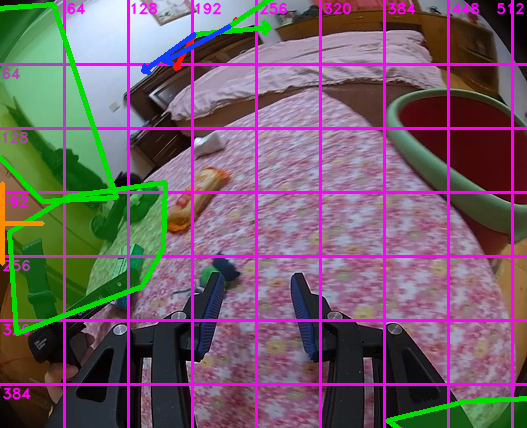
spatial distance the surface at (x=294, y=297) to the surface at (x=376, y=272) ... 6 centimetres
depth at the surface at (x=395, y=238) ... 12 centimetres
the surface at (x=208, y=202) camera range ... 25 centimetres
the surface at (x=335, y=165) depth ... 19 centimetres
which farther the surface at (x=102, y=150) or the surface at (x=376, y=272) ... The surface at (x=102, y=150)
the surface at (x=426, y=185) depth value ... 13 centimetres
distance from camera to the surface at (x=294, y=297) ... 11 centimetres
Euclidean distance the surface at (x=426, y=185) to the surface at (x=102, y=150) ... 223 centimetres
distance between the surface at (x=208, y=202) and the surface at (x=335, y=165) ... 15 centimetres
